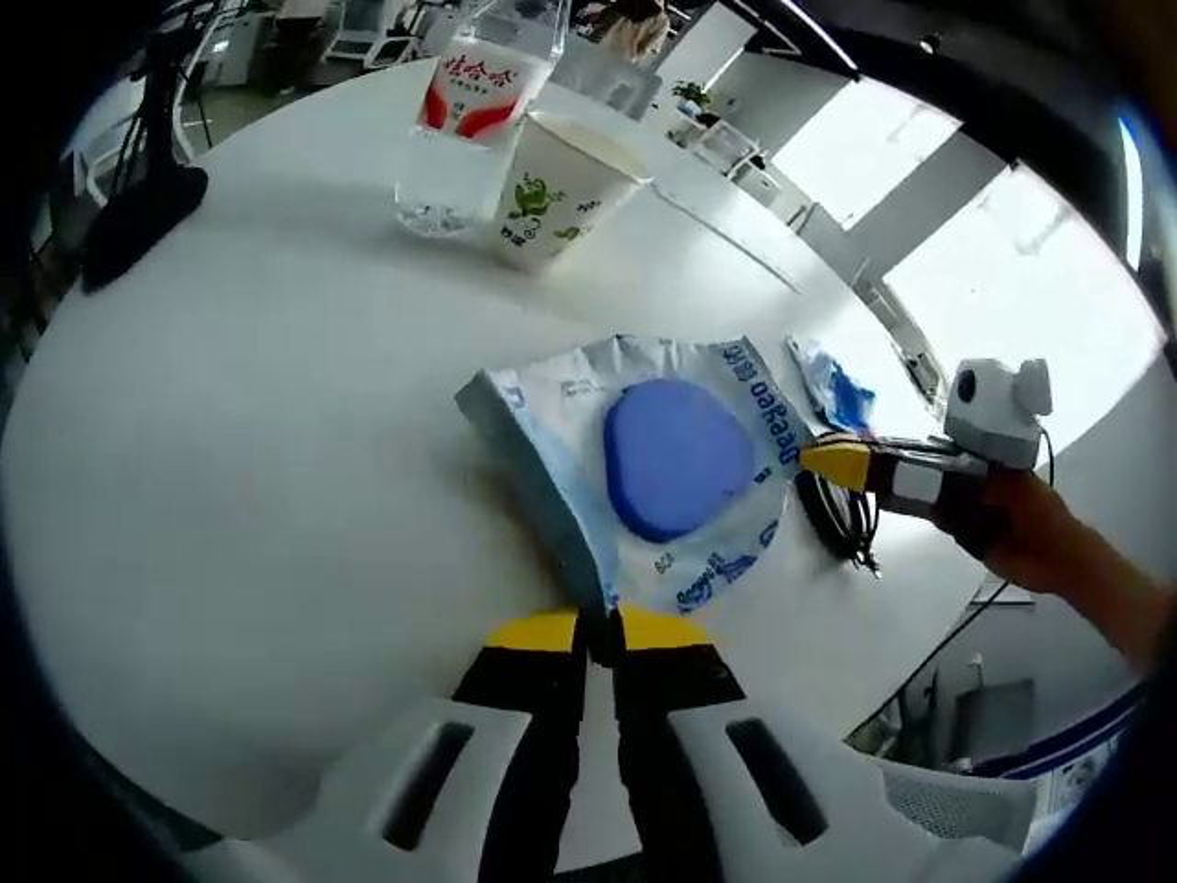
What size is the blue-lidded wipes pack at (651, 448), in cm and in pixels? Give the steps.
Actual size ≈ 13.0 cm
Endpoints: (590, 344), (731, 584)
Size in the image = √((731 - 590)² + (584 - 344)²) = 278 px
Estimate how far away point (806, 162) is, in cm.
281.6
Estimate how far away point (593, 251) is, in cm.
25.1
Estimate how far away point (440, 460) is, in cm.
12.9
